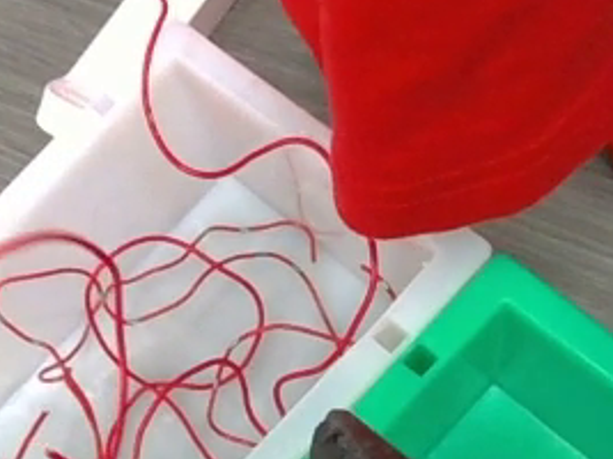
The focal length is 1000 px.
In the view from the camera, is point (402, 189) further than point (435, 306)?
No

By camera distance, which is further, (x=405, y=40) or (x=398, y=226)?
(x=398, y=226)

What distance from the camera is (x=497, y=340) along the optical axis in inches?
10.93

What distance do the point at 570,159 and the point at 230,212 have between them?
167mm

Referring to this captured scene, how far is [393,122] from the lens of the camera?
194mm

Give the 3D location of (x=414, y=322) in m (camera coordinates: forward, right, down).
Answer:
(0.257, 0.027, 0.024)

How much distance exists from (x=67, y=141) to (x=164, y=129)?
1.32 inches

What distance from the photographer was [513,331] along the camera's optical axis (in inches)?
10.51

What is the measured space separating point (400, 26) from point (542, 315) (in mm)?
104

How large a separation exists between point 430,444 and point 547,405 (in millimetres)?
36

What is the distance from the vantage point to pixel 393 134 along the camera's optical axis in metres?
0.197

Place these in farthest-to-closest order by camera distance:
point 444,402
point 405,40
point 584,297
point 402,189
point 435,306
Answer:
point 584,297 > point 444,402 > point 435,306 > point 402,189 > point 405,40

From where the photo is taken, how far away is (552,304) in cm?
25.2

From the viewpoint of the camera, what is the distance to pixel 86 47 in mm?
401

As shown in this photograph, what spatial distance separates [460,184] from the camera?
0.688 ft

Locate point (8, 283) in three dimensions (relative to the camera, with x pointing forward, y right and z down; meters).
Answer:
(0.298, -0.092, 0.017)

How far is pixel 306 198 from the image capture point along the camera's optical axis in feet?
1.044

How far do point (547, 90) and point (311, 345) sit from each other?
16.1 centimetres

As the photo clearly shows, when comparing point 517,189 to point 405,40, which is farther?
point 517,189

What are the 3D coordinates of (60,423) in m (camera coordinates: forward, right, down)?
(0.335, -0.085, 0.068)

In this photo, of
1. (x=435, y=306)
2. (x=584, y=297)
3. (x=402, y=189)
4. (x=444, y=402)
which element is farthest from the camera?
(x=584, y=297)

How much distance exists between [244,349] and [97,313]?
56 millimetres

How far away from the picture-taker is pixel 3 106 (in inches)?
15.59
